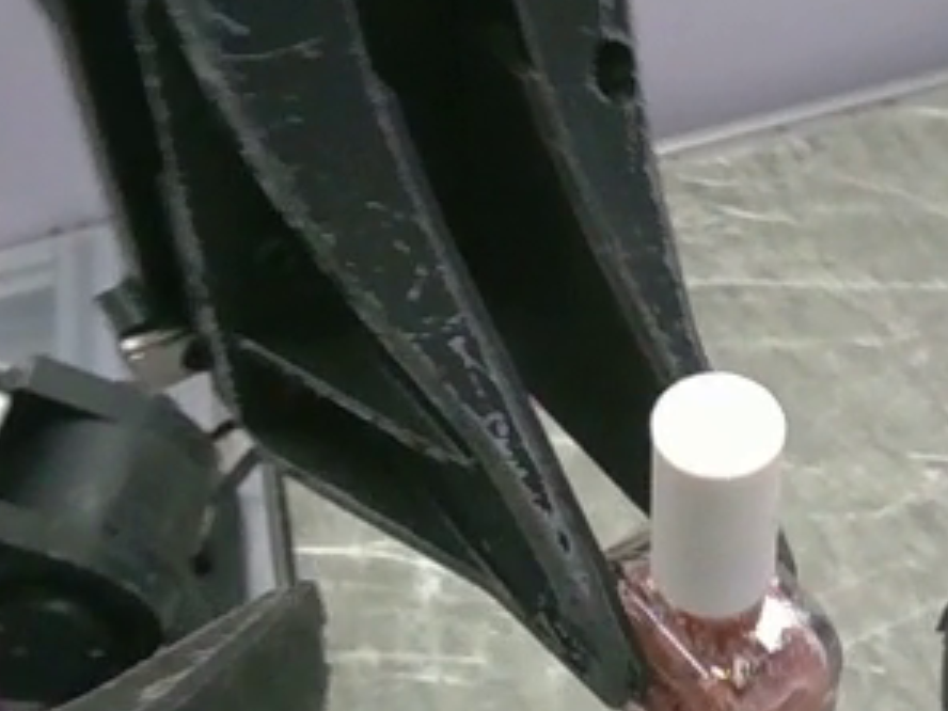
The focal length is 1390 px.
**Which of the cap near (715, 411) or the polish bottle near (735, 632) survives longer if the picture is cropped upward from its bottom? Format: JSON**
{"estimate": "the cap"}

**After a quarter turn to the left, which edge would the polish bottle near (735, 632) be closer to, the bottom or top? Format: JSON**
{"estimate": "top"}

